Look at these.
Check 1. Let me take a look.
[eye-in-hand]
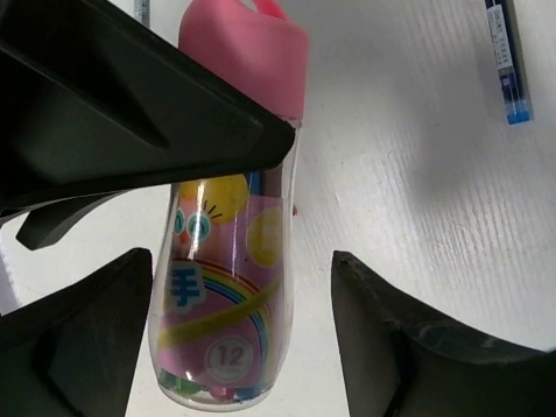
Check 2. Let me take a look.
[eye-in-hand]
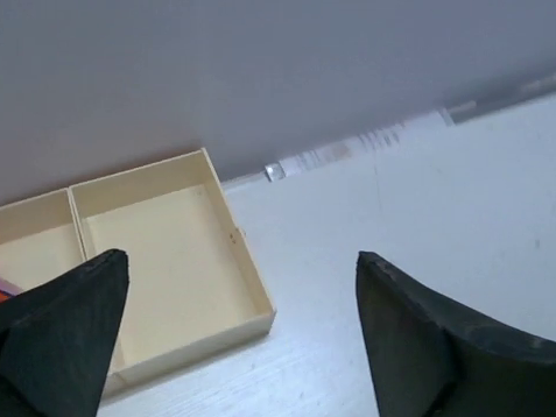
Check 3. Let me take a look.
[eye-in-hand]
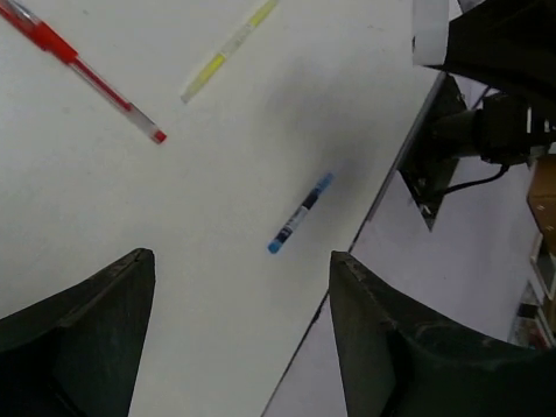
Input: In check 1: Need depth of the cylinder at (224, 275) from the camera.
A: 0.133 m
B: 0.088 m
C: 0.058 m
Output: A
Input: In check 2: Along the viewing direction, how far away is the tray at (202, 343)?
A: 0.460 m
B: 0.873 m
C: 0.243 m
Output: A
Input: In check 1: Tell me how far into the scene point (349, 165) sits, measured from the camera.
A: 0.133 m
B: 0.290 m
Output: B
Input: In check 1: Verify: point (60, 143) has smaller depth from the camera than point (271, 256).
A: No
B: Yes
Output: B
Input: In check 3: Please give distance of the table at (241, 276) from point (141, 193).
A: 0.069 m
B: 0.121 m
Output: B
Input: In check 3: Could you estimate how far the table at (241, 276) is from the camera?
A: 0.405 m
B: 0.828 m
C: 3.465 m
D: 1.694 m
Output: A
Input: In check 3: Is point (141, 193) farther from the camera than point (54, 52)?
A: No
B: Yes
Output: B
